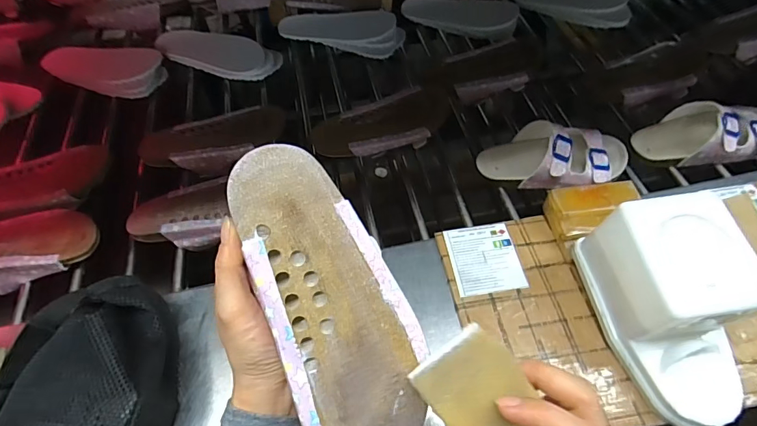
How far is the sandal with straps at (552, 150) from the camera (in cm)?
58.3
